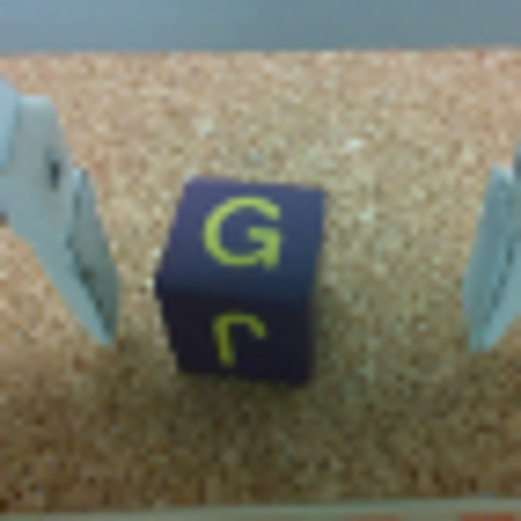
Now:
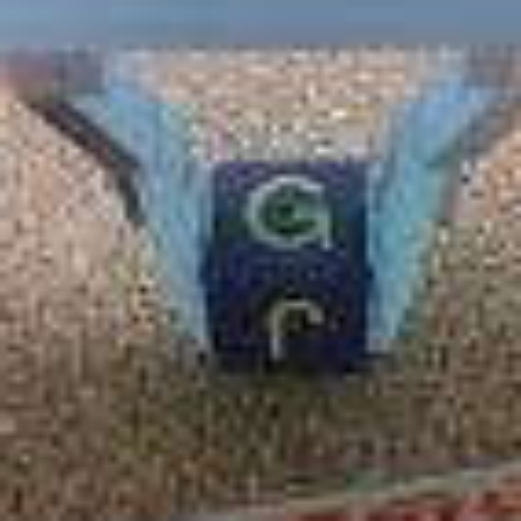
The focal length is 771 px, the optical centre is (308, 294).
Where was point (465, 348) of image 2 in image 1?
[436, 383]
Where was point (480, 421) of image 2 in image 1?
[437, 456]
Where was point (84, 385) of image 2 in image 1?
[73, 372]
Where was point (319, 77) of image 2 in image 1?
[343, 105]
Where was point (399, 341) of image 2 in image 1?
[373, 367]
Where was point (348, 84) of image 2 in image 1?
[370, 117]
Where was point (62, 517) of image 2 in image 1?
[32, 491]
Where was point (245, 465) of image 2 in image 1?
[208, 467]
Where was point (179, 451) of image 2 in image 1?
[150, 445]
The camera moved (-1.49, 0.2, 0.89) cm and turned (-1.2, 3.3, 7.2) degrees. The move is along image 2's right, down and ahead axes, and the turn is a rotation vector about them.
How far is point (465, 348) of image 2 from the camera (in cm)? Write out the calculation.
In image 1: (436, 383)
Lens distortion: small
Without the rotation = (436, 383) rotated by (1.2, -3.3, -7.2) degrees = (400, 352)
Parallax in x = 400 - 465 = -65 px
Pixels from centre = 400 - 308 = 92 px
Depth = (focal length * move right - pixels from centre * move ahead) / parallax = (771 * (-1.49) - 92 * 0.89) / (-65) = (-1148.79 - 81.88) / (-65) = -1230.67 / (-65) = 18.9 cm
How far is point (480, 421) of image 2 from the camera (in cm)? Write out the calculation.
In image 1: (437, 456)
Lens distortion: small
Without the rotation = (437, 456) rotated by (1.2, -3.3, -7.2) degrees = (409, 424)
Parallax in x = 409 - 480 = -71 px
Pixels from centre = 409 - 308 = 101 px
Depth = (focal length * move right - pixels from centre * move ahead) / parallax = (771 * (-1.49) - 101 * 0.89) / (-71) = (-1148.79 - 89.89) / (-71) = -1238.68 / (-71) = 17.4 cm
